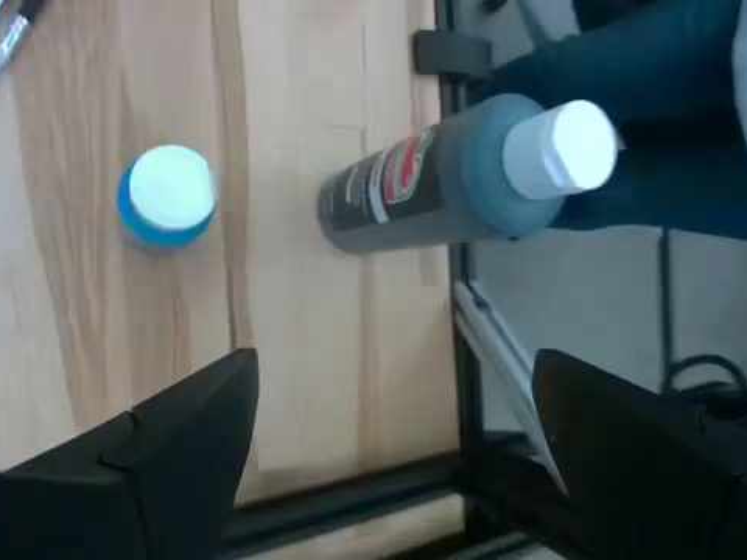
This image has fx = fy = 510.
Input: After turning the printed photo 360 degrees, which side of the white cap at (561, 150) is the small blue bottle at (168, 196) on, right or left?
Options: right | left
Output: left
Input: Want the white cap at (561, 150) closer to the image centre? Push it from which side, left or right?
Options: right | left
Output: right
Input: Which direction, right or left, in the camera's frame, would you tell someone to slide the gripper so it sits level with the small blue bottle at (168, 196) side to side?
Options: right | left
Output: left
